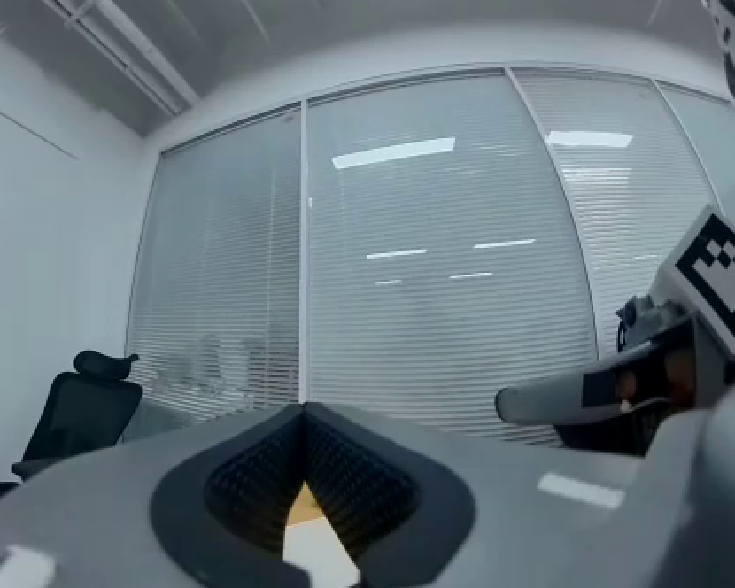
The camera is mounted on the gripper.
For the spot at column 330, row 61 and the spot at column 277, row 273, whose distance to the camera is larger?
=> the spot at column 330, row 61
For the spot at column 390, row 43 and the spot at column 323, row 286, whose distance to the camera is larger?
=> the spot at column 390, row 43
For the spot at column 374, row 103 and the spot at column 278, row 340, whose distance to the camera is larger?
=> the spot at column 374, row 103
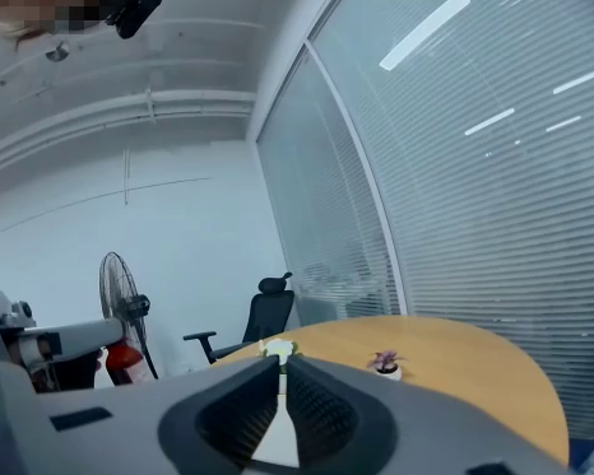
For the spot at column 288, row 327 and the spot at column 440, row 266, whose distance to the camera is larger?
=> the spot at column 288, row 327
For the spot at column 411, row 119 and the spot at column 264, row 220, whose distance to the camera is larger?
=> the spot at column 264, row 220
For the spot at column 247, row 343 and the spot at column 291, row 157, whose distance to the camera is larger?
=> the spot at column 291, row 157
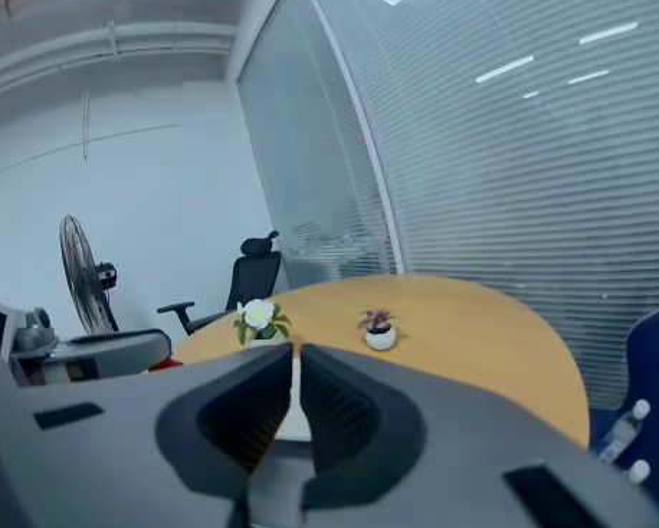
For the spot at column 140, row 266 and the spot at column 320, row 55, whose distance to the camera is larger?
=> the spot at column 140, row 266
